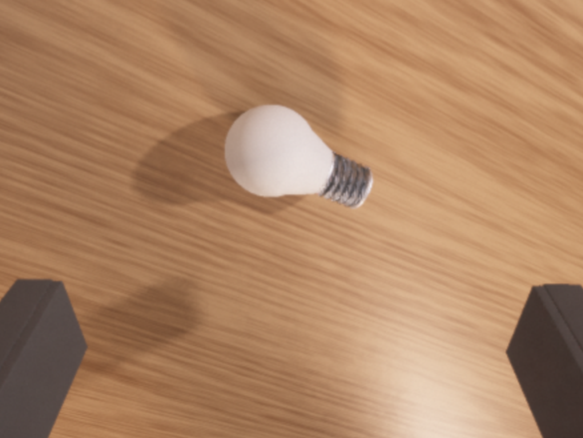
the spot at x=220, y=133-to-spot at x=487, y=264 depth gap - 1.3 inches
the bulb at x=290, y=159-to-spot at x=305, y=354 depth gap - 2.9 inches
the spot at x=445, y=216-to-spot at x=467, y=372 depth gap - 1.8 inches
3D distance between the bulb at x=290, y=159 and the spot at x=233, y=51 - 1.2 inches
